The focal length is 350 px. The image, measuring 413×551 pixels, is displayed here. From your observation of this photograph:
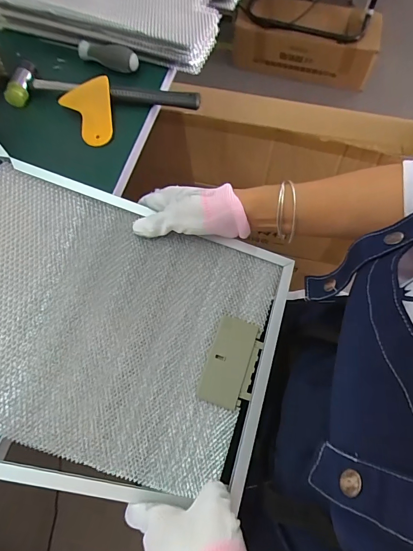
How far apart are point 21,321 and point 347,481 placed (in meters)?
0.298

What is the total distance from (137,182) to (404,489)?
0.638 metres

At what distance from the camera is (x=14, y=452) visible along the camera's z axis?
291mm

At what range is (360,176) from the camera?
13.96 inches

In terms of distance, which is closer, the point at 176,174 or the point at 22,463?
the point at 22,463

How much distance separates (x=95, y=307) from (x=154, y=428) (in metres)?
0.130

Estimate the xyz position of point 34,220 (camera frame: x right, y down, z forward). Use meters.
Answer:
(-0.183, -0.059, 0.372)

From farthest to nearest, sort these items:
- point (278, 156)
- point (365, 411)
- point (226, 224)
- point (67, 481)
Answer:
point (278, 156) > point (226, 224) > point (67, 481) > point (365, 411)

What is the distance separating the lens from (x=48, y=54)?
0.498 metres

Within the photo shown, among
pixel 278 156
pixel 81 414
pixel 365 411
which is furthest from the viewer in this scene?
pixel 278 156

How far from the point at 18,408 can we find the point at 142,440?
0.368 ft

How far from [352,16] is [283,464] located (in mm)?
1742

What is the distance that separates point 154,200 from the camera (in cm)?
38.0

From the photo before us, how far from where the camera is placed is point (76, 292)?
1.160 ft

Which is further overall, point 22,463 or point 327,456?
point 22,463

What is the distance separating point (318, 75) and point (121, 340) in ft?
5.256

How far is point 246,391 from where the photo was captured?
13.56 inches

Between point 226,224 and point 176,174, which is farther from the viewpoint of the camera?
point 176,174

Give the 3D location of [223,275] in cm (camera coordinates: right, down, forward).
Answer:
(1.8, 0.0, 38.0)

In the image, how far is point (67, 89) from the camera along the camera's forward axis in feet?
1.491

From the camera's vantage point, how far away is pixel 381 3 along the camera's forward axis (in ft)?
4.681

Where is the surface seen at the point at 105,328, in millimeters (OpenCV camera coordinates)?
(-100, 53, 346)

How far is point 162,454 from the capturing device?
317 millimetres
